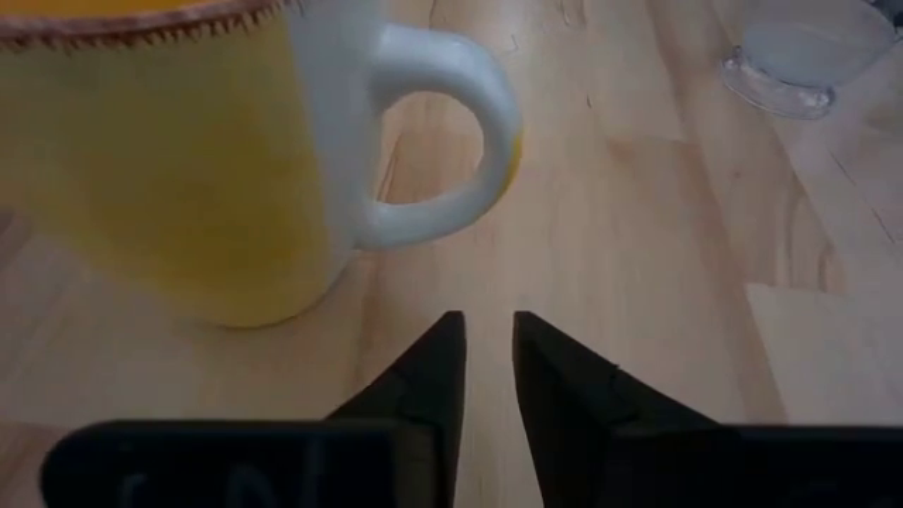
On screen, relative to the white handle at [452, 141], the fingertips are lower.
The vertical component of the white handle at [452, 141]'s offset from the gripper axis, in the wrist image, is 35 mm up.
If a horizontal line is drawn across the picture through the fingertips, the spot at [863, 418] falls below it.
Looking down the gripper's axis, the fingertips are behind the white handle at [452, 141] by 115 mm.
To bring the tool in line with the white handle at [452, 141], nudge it left.
